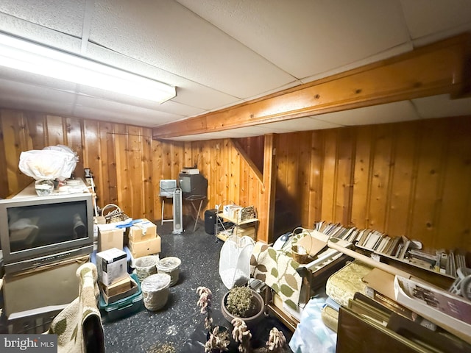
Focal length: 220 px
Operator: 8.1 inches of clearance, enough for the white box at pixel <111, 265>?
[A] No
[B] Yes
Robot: A
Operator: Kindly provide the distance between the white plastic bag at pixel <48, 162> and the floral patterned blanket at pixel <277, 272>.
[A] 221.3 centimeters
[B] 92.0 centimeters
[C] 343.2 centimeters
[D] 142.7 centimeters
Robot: A
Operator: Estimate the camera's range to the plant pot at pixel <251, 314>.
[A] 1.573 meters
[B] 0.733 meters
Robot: A
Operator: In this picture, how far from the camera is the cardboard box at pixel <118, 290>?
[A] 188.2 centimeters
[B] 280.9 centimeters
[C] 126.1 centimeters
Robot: A
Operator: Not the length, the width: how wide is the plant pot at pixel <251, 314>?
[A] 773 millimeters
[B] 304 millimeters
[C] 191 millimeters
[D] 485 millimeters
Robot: B
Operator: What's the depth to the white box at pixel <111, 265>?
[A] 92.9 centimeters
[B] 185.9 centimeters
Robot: B
